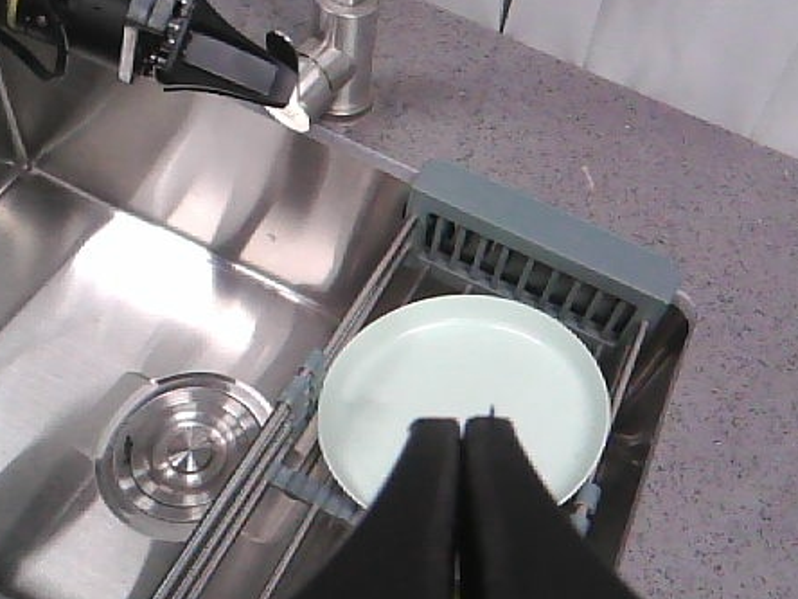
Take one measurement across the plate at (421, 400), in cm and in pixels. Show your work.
Real size ≈ 18.1 cm
Edges: (319, 403), (609, 395)
Size in pixels = √((609 − 319)² + (403 − 395)²) = 290 px
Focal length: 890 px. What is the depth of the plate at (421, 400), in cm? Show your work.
Depth = focal length × real size ÷ size in pixels = 890 × 18.1 ÷ 290 = 55.5 cm
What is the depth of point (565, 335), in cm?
58.9
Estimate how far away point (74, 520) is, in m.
0.65
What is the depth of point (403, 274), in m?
0.64
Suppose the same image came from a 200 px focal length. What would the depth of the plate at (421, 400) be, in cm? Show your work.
Depth = focal length × real size ÷ size in pixels = 200 × 18.1 ÷ 290 = 12.5 cm
